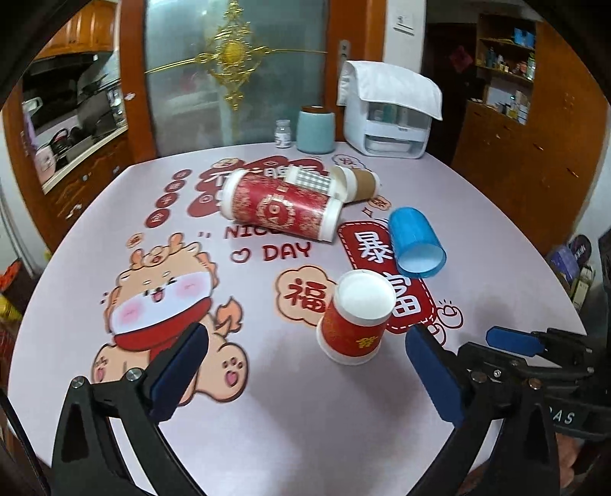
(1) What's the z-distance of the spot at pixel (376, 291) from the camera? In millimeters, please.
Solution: It's 193 mm away.
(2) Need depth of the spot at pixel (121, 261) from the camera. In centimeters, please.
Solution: About 30.5 cm.
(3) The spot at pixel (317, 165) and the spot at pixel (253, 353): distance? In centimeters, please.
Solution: Around 48.6 cm.
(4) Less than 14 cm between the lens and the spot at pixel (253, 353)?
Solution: No
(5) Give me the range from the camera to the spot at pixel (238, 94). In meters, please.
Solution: Somewhere near 0.614 m.
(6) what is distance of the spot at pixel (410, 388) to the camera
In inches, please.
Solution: 7.8 in from the camera.
